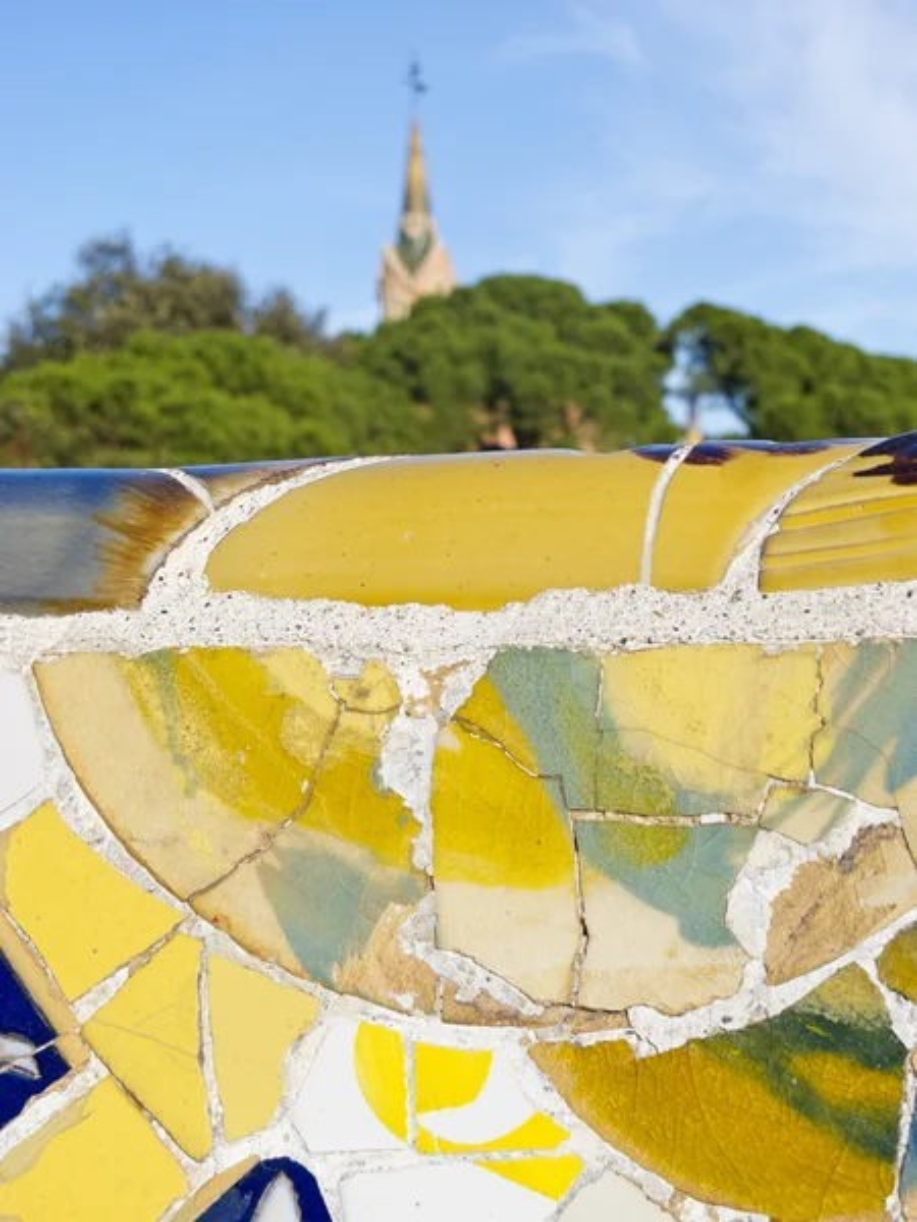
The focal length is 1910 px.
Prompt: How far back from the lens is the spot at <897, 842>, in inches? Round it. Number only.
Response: 27

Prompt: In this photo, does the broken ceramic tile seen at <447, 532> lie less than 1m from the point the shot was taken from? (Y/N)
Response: Y

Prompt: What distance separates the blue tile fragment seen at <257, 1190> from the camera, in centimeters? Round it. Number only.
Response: 70

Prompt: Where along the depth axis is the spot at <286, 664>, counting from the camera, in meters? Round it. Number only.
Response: 0.70

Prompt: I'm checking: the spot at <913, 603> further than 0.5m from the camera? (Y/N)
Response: Y

